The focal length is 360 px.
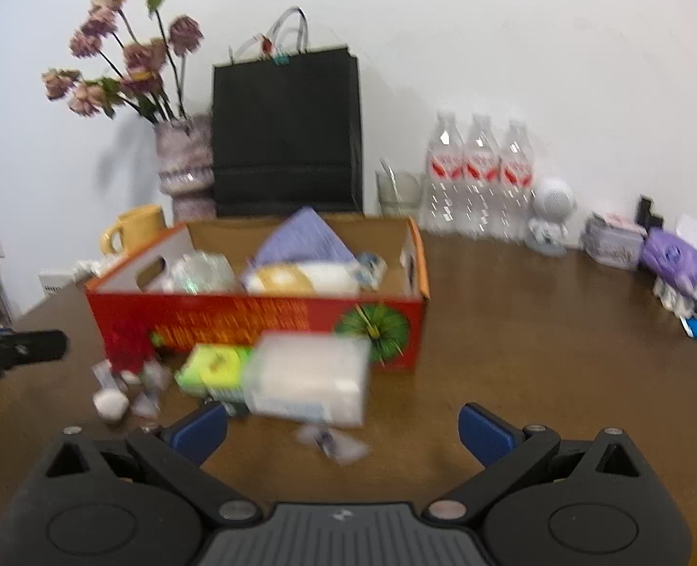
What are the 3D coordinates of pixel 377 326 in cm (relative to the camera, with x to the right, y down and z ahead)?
(2.2, 3.3, 26.9)

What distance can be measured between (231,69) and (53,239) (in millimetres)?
922

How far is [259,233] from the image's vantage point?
48.9 cm

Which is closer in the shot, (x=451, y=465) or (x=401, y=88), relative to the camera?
(x=451, y=465)

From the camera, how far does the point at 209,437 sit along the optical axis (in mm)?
107

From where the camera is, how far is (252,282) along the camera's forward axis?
0.329m

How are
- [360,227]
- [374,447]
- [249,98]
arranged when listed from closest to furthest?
[374,447]
[360,227]
[249,98]

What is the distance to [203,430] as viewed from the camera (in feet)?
0.342

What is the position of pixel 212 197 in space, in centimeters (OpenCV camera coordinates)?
(-26.9, -17.6, 66.4)

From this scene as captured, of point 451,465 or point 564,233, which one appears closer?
point 451,465

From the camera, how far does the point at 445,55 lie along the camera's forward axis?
52.9 cm

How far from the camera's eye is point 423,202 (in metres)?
0.615

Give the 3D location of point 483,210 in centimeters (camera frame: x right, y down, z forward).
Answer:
(24.0, -13.4, 60.1)

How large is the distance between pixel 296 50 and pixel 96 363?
0.616 metres

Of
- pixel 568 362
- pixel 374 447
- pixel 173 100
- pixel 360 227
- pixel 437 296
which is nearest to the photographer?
pixel 374 447

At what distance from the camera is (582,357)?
299 mm

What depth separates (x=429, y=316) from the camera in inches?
14.72

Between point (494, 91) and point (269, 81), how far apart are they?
1.276ft

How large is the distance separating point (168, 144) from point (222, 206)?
169mm

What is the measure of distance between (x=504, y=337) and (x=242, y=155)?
0.497 meters

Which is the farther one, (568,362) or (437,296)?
(437,296)

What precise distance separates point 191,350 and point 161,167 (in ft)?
1.522

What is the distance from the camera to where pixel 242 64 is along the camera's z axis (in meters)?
0.515
